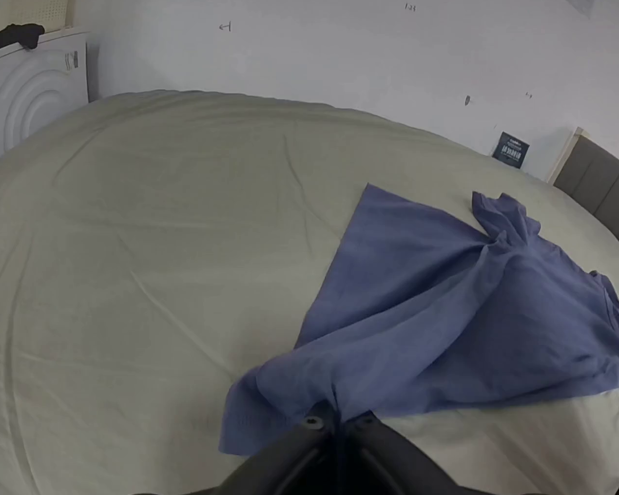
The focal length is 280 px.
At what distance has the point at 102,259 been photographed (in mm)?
238

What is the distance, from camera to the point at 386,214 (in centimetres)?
36.5

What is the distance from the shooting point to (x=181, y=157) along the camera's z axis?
424 mm

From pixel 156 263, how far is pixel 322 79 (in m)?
0.968

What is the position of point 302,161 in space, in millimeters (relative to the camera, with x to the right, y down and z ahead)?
(-13, -146, 460)

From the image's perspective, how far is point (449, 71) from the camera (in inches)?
33.87

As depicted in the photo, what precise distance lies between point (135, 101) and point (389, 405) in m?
1.045

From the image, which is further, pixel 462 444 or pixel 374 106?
pixel 374 106

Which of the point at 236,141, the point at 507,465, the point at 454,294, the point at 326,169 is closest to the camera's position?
the point at 507,465

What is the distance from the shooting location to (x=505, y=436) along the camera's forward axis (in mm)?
154

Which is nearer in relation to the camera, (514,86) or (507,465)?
(507,465)

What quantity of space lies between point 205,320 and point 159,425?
0.090m

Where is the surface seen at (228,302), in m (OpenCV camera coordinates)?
(-0.069, 0.045, 0.226)

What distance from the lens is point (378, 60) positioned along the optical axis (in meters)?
0.874

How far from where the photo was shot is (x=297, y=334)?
212 mm

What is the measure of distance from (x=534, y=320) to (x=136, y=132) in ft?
2.554

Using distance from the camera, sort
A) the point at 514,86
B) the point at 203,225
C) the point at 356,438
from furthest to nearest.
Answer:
the point at 514,86 > the point at 203,225 > the point at 356,438

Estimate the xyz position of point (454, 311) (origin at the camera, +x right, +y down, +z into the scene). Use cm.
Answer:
(13.2, 5.6, 22.4)

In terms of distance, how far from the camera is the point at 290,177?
0.409 m

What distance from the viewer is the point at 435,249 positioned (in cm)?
31.1

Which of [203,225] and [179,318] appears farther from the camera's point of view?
[203,225]

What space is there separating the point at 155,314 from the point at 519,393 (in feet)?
1.104

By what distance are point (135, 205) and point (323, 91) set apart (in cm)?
89.1
